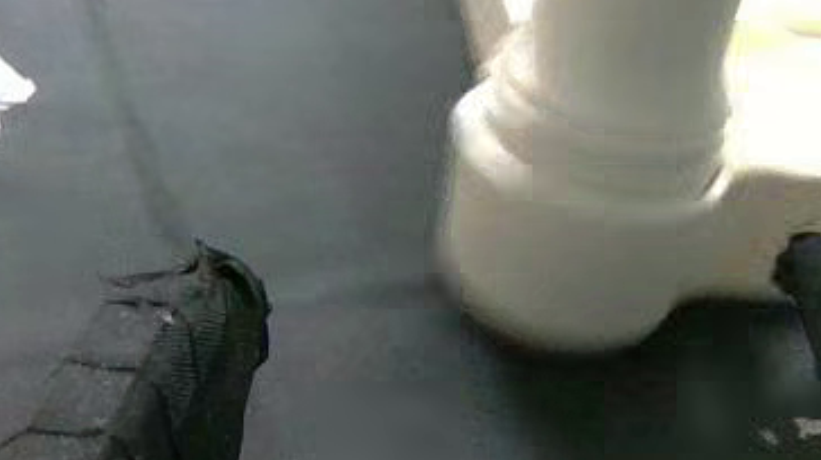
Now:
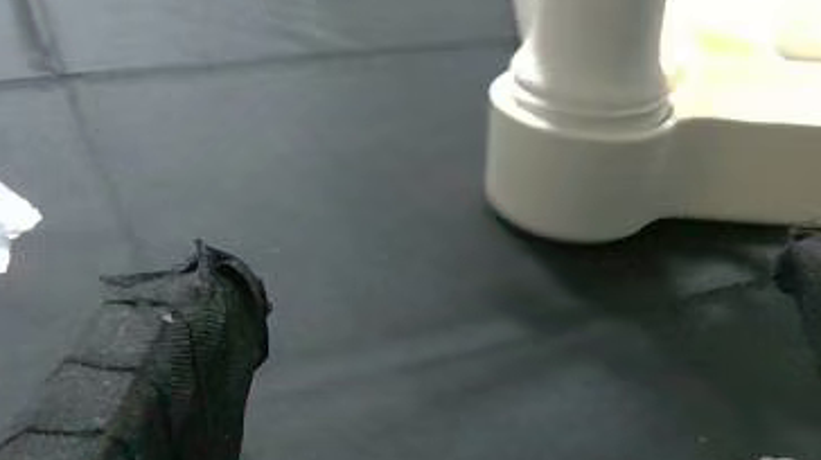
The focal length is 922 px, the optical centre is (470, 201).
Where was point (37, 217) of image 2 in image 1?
[29, 90]
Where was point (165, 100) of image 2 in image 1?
out of view
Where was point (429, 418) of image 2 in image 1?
[440, 343]
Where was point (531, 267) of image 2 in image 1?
hidden
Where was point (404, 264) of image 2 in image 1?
[422, 176]
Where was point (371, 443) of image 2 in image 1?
[375, 365]
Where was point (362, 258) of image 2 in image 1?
[377, 165]
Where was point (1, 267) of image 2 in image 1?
out of view
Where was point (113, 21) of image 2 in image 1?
out of view
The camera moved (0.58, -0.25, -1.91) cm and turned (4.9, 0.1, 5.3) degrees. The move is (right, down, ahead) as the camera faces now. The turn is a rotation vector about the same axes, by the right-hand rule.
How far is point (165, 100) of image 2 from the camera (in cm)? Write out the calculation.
In image 1: out of view, so can't triangulate
Depth by eye ≈ 33.4 cm
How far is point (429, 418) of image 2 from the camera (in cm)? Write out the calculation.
In image 1: (440, 343)
Lens distortion: small
With the camera's turn undone = (440, 343) rotated by (-4.9, -0.1, -5.3) degrees = (455, 427)
Shift in x = 455 - 429 = 26 px
Pixels from centre = 455 - 470 = -15 px
Depth = (focal length * move right - pixels from centre * move ahead) / shift = (922 * 0.58 - (-15) * (-1.91)) / 26 = (534.76 - 28.65) / 26 = 506.11 / 26 = 19.5 cm
